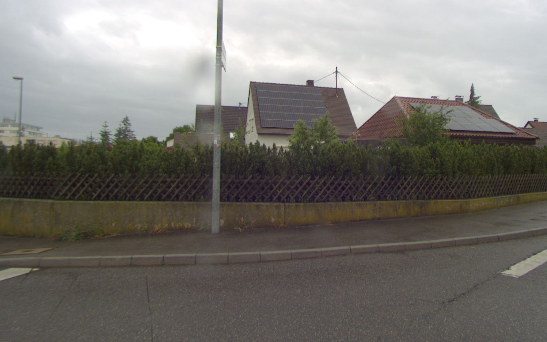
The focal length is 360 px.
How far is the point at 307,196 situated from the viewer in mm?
8082

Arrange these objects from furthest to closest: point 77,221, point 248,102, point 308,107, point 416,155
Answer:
point 248,102 > point 308,107 > point 416,155 > point 77,221

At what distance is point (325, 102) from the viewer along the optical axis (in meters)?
33.7

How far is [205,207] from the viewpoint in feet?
25.8

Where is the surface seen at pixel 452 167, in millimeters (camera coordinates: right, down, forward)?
(4544, -87, 9022)

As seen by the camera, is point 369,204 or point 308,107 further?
point 308,107

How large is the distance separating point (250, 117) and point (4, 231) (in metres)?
26.5

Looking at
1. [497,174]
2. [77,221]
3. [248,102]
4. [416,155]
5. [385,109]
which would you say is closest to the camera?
[77,221]

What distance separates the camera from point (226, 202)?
785cm

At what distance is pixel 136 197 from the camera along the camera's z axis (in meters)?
8.02

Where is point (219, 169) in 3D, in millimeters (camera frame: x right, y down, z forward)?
(-1070, -32, 7361)

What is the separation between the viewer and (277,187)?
26.5 ft

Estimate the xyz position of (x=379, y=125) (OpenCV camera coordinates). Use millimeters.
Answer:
(6473, -2699, 21829)

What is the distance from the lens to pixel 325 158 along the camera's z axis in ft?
27.5

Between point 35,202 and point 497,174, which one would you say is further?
point 497,174

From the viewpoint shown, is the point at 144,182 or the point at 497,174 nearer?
the point at 144,182

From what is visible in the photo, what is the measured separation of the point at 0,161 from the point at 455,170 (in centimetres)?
1154

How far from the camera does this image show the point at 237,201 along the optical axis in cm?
788

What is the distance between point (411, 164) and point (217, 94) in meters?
4.78

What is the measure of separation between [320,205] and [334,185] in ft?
1.83

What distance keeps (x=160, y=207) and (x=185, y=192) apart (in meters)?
0.59

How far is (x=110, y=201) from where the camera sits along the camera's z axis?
799 cm

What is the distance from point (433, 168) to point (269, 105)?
24.0 metres
